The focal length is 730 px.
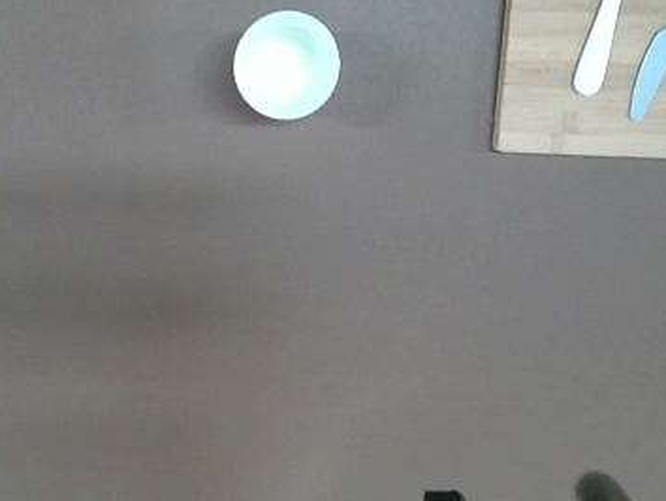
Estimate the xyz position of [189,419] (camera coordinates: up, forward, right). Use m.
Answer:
(-0.156, 0.665, -0.134)

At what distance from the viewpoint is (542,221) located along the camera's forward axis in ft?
2.12

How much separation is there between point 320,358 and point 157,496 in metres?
0.21

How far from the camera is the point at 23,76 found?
1.919ft

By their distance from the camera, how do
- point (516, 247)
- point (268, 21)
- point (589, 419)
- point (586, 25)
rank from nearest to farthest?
1. point (268, 21)
2. point (586, 25)
3. point (516, 247)
4. point (589, 419)

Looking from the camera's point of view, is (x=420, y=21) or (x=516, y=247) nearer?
(x=420, y=21)

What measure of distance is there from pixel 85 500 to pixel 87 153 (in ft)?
1.08

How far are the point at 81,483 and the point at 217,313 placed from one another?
0.21 meters

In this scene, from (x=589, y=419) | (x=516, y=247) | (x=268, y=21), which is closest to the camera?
(x=268, y=21)

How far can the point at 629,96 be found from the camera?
0.61m

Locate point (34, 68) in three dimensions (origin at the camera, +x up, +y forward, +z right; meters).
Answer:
(0.152, 0.585, -0.250)

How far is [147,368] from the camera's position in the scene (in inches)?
25.64

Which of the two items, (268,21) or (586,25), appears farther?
(586,25)

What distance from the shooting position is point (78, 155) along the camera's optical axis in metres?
0.60

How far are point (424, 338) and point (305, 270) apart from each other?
123 millimetres

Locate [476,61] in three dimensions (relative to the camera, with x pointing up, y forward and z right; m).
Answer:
(0.156, 0.611, 0.117)

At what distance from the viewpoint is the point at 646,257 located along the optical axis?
660 mm

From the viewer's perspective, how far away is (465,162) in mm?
630

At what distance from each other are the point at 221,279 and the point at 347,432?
185 mm

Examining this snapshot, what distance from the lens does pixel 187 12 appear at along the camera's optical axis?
1.918 feet

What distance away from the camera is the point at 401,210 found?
63.5cm

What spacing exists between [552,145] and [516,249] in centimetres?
9.4
